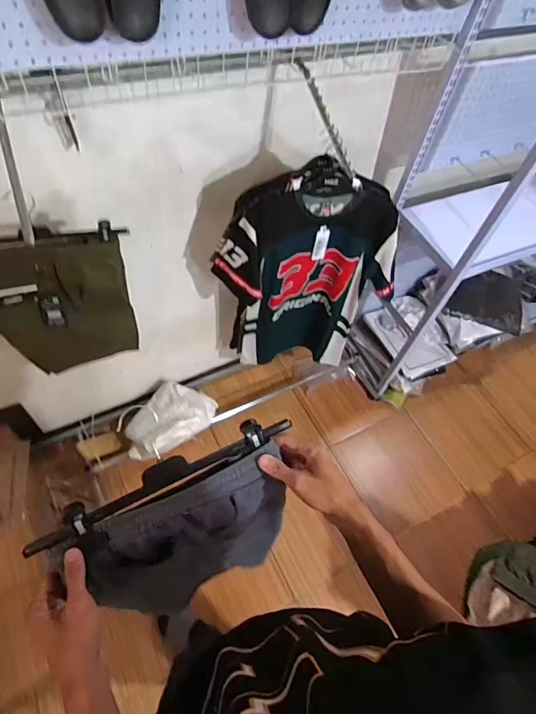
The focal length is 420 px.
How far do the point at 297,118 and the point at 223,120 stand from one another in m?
0.204

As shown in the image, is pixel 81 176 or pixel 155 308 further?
pixel 155 308

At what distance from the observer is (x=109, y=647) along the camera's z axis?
1199mm

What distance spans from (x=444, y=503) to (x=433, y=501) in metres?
0.047

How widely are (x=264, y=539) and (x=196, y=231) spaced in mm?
905

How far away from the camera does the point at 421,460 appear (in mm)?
1729

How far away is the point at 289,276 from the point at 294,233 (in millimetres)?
164

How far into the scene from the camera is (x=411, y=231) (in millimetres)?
1386

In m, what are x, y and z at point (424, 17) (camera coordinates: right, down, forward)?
(0.335, -0.728, 0.905)

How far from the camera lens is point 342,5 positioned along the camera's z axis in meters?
0.832

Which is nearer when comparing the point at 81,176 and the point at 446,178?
the point at 81,176

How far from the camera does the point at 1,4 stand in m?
0.626

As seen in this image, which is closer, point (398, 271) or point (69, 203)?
point (69, 203)

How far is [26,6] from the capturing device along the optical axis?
2.091ft

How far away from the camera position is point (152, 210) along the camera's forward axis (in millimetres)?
1183

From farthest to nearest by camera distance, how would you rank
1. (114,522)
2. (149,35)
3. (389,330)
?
(389,330) → (149,35) → (114,522)

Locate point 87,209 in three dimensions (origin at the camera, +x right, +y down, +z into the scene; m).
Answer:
(-0.464, -0.380, 1.087)

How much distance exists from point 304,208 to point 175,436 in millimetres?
873

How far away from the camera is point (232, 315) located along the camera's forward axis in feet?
5.207

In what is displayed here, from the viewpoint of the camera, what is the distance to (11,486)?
1333 millimetres

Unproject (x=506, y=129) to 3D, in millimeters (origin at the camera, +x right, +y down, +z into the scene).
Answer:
(677, -646, 1201)

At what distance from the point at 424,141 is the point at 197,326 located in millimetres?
949

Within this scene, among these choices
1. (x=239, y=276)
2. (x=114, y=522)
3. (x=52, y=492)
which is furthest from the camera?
(x=52, y=492)
